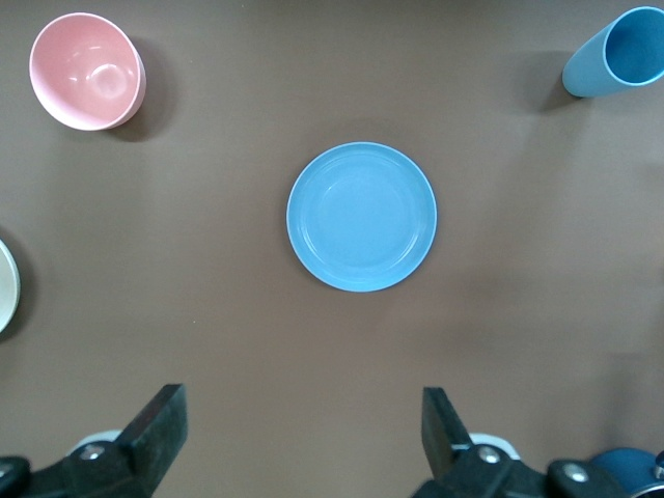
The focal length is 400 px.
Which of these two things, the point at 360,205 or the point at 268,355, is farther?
the point at 268,355

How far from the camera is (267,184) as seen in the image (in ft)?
1.806

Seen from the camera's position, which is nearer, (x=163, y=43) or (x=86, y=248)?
(x=163, y=43)

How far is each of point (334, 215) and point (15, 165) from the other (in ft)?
1.474

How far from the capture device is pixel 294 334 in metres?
0.579

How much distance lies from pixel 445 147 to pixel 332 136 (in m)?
0.153

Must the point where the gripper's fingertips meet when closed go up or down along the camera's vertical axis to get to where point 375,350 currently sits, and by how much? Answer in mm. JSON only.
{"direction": "down", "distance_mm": 84}

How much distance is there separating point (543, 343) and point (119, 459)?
0.596m

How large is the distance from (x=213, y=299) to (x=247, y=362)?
0.347 ft

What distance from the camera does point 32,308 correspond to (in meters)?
0.580

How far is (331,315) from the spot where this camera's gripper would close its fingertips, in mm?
413

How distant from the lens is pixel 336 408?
59.5cm

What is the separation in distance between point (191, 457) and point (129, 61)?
56.9 cm

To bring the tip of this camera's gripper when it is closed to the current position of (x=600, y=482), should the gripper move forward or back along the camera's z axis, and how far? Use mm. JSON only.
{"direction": "back", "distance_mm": 72}

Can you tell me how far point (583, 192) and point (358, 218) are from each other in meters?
0.311

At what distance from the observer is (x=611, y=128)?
533 mm

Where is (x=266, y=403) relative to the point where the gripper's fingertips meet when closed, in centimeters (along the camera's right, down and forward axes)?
(-9.1, 16.7, 43.1)

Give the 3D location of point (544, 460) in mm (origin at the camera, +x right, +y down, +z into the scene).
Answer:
(317, 317, 601)

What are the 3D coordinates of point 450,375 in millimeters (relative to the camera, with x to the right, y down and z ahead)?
(169, 182, 584)

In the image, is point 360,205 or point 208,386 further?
point 208,386

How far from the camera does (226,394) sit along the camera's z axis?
0.594m

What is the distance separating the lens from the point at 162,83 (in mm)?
534

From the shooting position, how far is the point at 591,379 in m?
0.582

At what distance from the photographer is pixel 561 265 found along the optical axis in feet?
1.836

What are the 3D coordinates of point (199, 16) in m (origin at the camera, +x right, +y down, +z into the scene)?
(-0.177, -0.308, 0.522)
